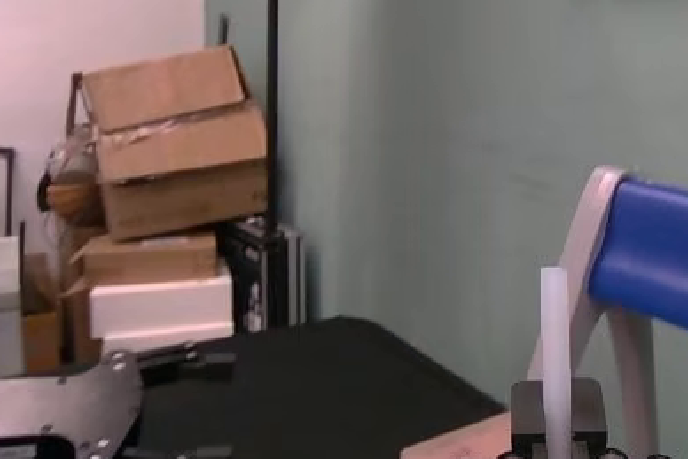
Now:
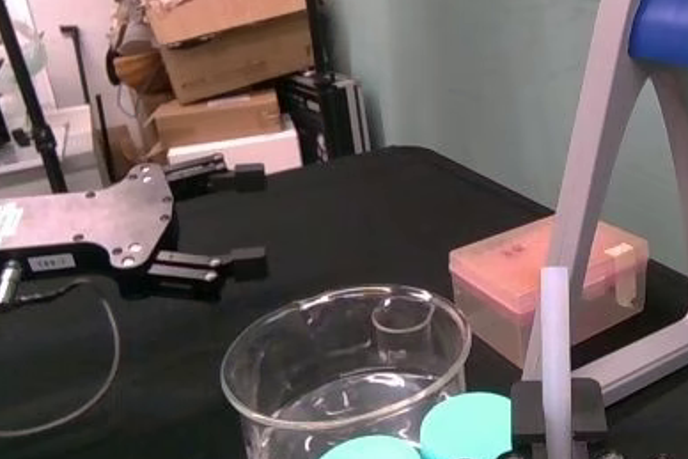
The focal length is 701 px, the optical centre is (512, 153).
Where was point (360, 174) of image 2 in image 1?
[306, 347]
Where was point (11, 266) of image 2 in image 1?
out of view
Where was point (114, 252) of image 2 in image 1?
[81, 447]
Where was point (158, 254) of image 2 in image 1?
[124, 450]
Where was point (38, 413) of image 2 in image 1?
out of view
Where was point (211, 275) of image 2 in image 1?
out of view
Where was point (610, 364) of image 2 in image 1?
out of view
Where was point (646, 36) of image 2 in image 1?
[605, 280]
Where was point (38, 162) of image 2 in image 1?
out of view
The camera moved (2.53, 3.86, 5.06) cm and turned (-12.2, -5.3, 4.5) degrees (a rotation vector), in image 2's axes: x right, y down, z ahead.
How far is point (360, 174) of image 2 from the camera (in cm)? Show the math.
Match in image 1: (306, 347)
Lens distortion: small
With the camera's turn undone = (306, 347) rotated by (12.2, 5.3, -4.5) degrees = (390, 203)
Parallax in x = 390 - 360 = 30 px
Pixels from centre = 390 - 512 = -122 px
Depth = (focal length * move right - pixels from centre * move ahead) / parallax = (701 * 2.53 - (-122) * 5.06) / 30 = (1773.53 - (-617.32)) / 30 = 2390.85 / 30 = 79.7 cm
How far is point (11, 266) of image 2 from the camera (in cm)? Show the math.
Match in image 1: out of view, so can't triangulate
Depth ≈ 36.5 cm
